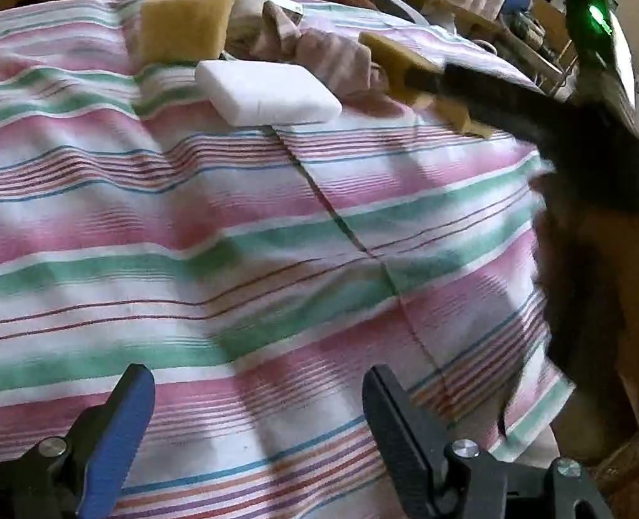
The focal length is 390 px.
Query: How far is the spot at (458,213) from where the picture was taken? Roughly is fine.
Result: 27 cm
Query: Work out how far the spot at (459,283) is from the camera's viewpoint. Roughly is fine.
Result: 23 cm
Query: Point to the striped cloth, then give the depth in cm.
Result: (204,236), 19 cm
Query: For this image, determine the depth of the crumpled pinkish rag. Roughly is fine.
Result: 29 cm
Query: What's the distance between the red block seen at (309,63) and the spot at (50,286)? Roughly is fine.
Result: No red block in view, so I can't say.
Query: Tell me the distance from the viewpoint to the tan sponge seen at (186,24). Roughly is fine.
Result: 24 cm
